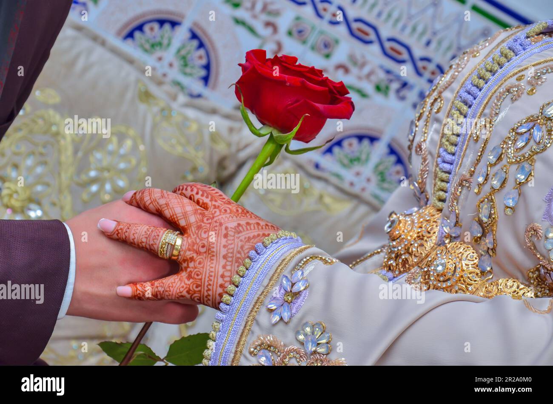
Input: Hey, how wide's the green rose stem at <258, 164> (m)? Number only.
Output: 0.007
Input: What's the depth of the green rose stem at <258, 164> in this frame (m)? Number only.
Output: 0.674
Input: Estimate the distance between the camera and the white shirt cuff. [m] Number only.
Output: 0.711
